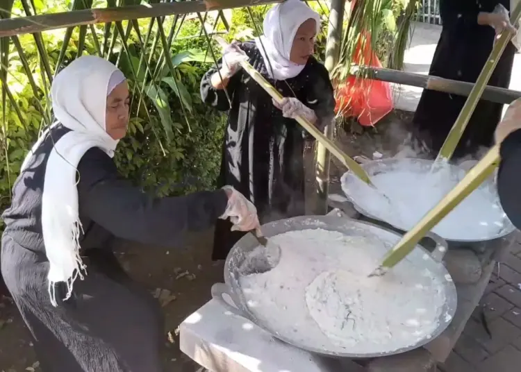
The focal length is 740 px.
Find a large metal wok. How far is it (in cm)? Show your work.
Pixel: (349, 230)
Opposite edges: (224, 270), (449, 276)
Span in the image = √((449 − 224)² + (276 − 270)²) = 225 px
True span ≈ 78.7 cm
Distance = focal length × true span / span in the image = 740 × 78.7 / 225 = 258.8 cm
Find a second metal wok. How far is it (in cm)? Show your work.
Pixel: (419, 165)
Opposite edges: (343, 175), (514, 226)
Span in the image = √((514 − 343)² + (226 − 175)²) = 178 px
True span ≈ 71.8 cm
Distance = focal length × true span / span in the image = 740 × 71.8 / 178 = 298.5 cm
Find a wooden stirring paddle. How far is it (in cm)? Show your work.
Pixel: (440, 210)
Opposite edges: (369, 275), (499, 152)
Span in the image = √((499 − 369)² + (275 − 152)²) = 179 px
True span ≈ 55.4 cm
Distance = focal length × true span / span in the image = 740 × 55.4 / 179 = 229.0 cm
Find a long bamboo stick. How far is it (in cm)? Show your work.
Pixel: (304, 122)
Opposite edges: (214, 37), (372, 186)
Span in the image = √((372 − 214)² + (186 − 37)²) = 217 px
True span ≈ 85.2 cm
Distance = focal length × true span / span in the image = 740 × 85.2 / 217 = 290.5 cm
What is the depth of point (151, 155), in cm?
413.1
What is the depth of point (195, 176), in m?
4.505
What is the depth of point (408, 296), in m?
2.502
